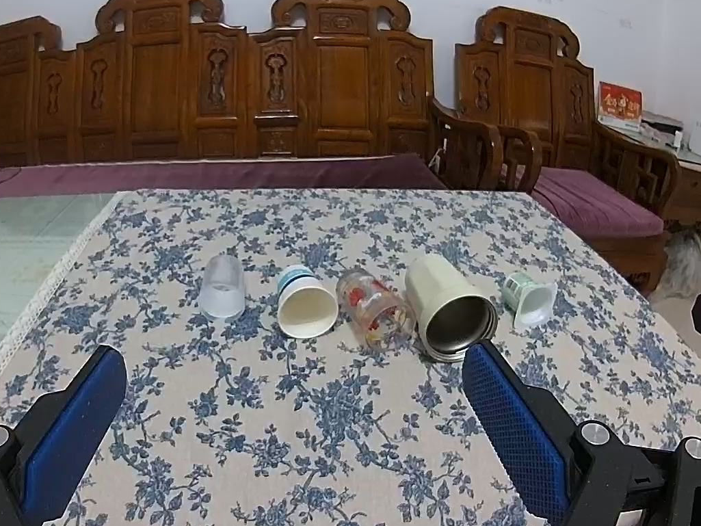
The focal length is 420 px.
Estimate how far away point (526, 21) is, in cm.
141.3
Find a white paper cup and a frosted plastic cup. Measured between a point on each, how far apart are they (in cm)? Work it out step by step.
White paper cup: at (305, 301), depth ≈ 48.7 cm
Frosted plastic cup: at (221, 299), depth ≈ 51.6 cm
Offset across the image ≈ 10.4 cm
Depth offset = 51.6 − 48.7 = 2.9 cm
Distance = √(offset across the image² + depth offset²) = √(10.4² + 2.9²) = 10.8 cm
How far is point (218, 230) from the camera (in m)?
0.75
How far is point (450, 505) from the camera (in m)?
0.29
